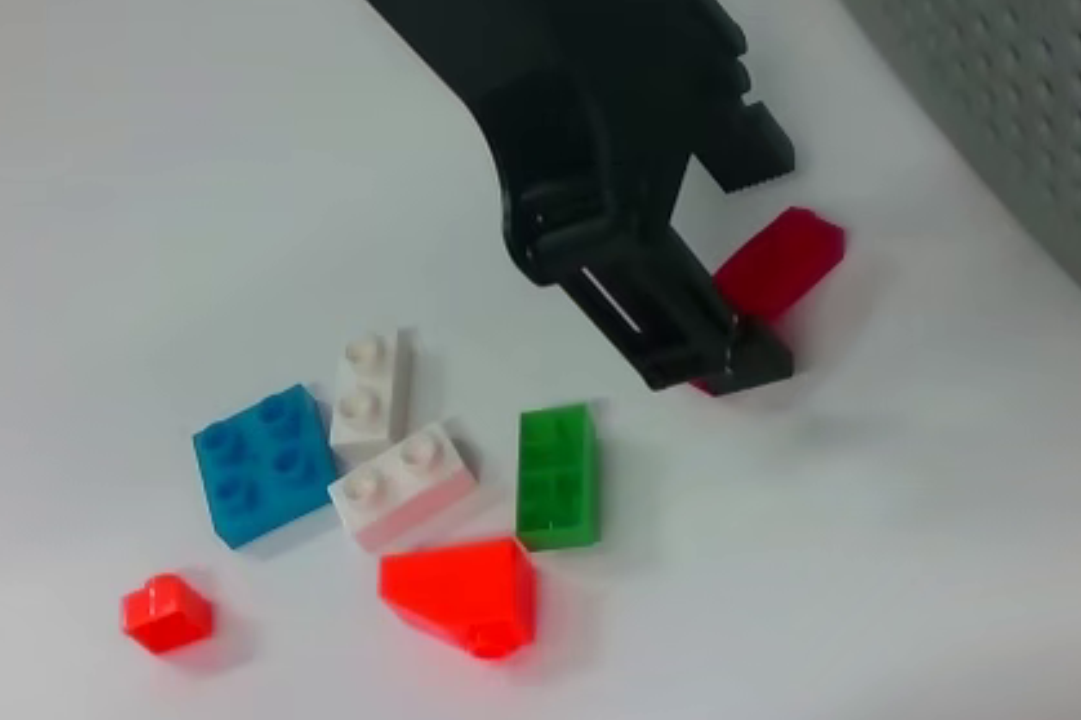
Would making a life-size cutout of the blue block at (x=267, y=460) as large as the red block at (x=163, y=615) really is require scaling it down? Yes
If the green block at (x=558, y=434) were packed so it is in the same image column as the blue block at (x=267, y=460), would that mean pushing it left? Yes
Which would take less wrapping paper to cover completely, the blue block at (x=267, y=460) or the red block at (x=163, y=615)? The red block
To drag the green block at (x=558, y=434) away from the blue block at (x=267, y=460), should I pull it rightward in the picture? Yes
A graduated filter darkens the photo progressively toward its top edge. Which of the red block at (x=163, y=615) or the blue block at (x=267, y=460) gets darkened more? The blue block
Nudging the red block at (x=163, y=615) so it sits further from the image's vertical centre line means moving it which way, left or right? Left
